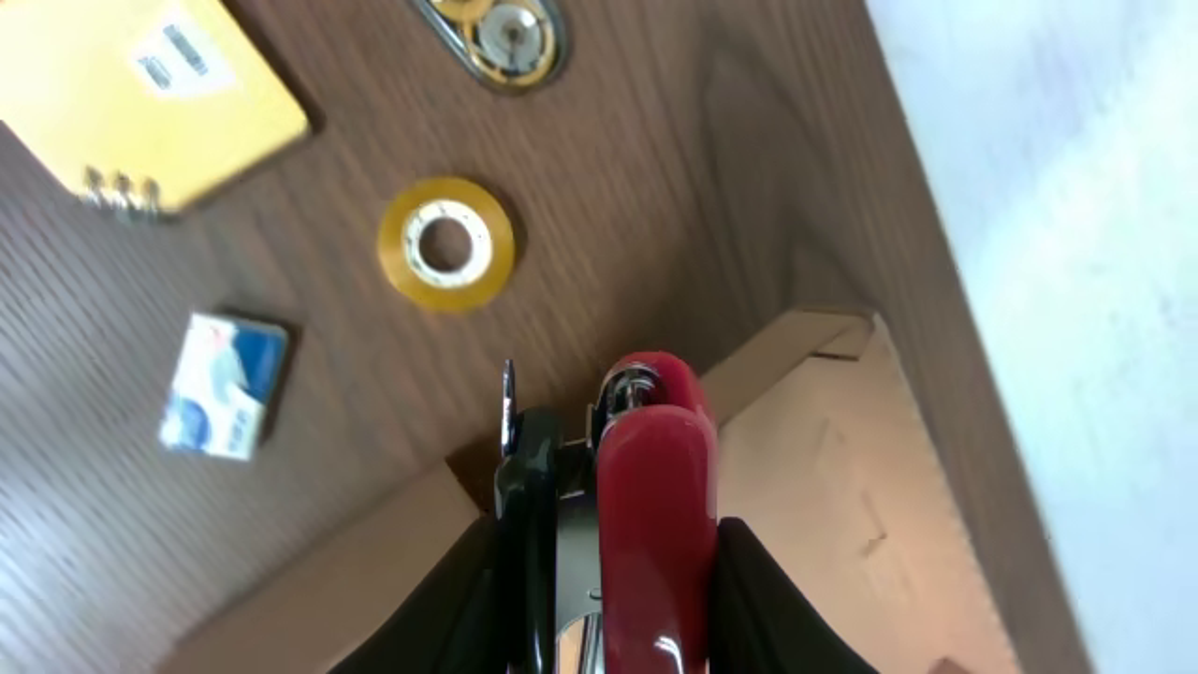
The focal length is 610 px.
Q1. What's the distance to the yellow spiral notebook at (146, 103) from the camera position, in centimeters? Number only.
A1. 21.2

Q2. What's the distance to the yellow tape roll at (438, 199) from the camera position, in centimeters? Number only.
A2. 25.0

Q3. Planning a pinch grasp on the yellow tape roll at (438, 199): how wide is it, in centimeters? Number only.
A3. 5.5

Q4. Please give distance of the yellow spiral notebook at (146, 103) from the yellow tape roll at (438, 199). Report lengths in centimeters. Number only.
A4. 10.4

